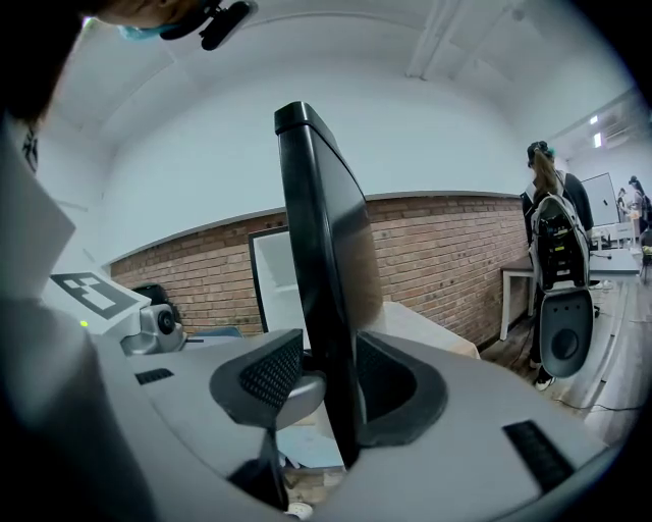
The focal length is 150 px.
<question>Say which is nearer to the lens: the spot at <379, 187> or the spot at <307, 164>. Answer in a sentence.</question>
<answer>Of the spot at <379, 187> and the spot at <307, 164>, the one in front from the camera's view is the spot at <307, 164>.</answer>
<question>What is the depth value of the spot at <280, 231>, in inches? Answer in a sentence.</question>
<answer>The distance between the lens and the spot at <280, 231> is 20.3 inches.</answer>
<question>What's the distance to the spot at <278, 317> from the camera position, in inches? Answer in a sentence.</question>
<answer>From the viewpoint of this photo, the spot at <278, 317> is 23.4 inches away.</answer>
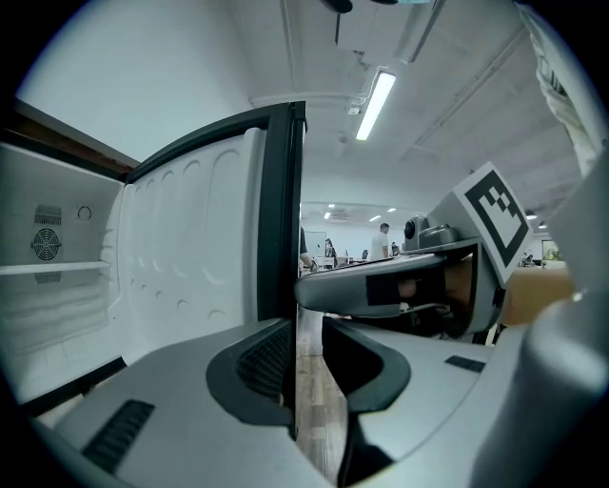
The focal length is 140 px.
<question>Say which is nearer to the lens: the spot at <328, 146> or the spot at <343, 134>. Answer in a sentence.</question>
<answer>Of the spot at <328, 146> and the spot at <343, 134>, the one in front from the camera's view is the spot at <343, 134>.</answer>
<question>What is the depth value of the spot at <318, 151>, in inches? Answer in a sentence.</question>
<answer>The distance between the lens and the spot at <318, 151> is 103.1 inches.</answer>
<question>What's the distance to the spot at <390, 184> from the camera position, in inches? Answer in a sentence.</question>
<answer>From the viewpoint of this photo, the spot at <390, 184> is 110.9 inches away.</answer>
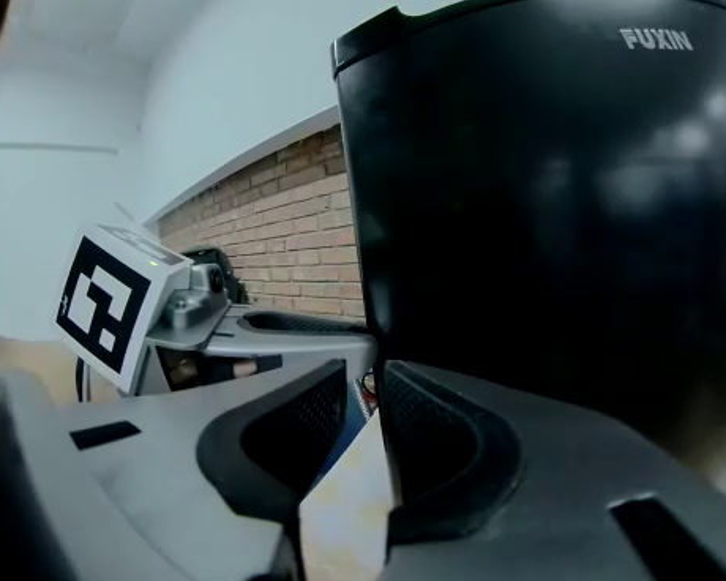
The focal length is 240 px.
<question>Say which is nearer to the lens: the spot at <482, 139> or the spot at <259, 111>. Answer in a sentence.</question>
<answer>Of the spot at <482, 139> and the spot at <259, 111>, the one in front from the camera's view is the spot at <482, 139>.</answer>
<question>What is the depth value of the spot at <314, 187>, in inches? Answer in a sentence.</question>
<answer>The distance between the lens and the spot at <314, 187> is 30.2 inches.</answer>
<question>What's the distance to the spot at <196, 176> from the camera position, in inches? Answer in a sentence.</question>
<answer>From the viewpoint of this photo, the spot at <196, 176> is 37.0 inches away.</answer>
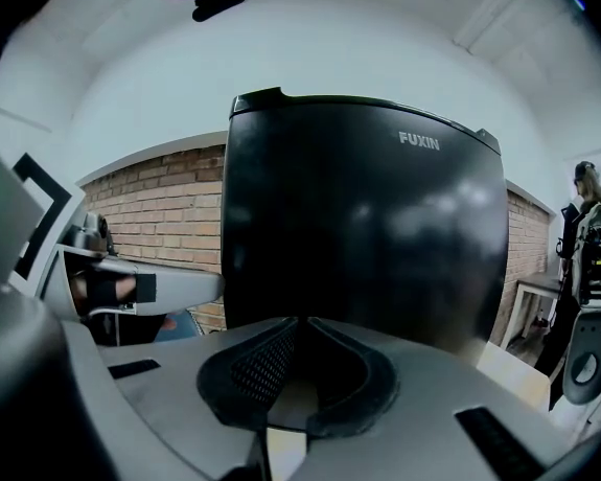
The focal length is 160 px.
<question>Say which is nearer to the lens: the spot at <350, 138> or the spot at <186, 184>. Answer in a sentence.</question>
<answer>Of the spot at <350, 138> and the spot at <186, 184>, the one in front from the camera's view is the spot at <350, 138>.</answer>
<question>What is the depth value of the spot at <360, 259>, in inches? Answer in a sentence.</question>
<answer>The distance between the lens and the spot at <360, 259> is 5.6 inches.</answer>
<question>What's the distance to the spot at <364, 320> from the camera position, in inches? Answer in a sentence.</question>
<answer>From the viewpoint of this photo, the spot at <364, 320> is 5.7 inches away.</answer>
